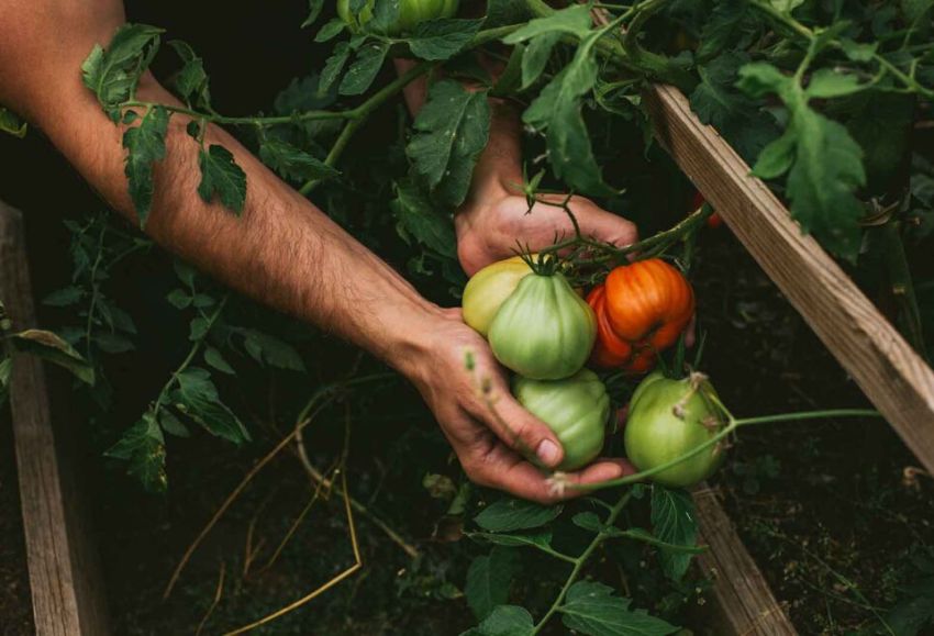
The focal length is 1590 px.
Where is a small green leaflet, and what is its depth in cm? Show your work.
Location: (449, 140)
Endpoints: (440, 202), (458, 82)
Apparent size = √((458 − 440)² + (202 − 82)²) = 121 px
True size ≈ 9.1 cm
Depth = focal length × true size ÷ apparent size = 1590 × 9.1 ÷ 121 = 119.6 cm
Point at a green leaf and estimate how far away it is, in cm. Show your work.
Location: (826, 182)
Endpoints: (813, 110), (842, 257)
Apparent size = √((842 − 813)² + (257 − 110)²) = 150 px
True size ≈ 8.4 cm
Depth = focal length × true size ÷ apparent size = 1590 × 8.4 ÷ 150 = 89.0 cm
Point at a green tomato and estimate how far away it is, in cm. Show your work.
Location: (673, 430)
Endpoints: (656, 371), (689, 486)
Apparent size = √((689 − 656)² + (486 − 371)²) = 120 px
True size ≈ 8.1 cm
Depth = focal length × true size ÷ apparent size = 1590 × 8.1 ÷ 120 = 107.3 cm
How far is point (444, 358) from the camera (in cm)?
115.6
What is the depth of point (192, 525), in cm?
156.3
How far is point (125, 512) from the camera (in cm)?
156.9
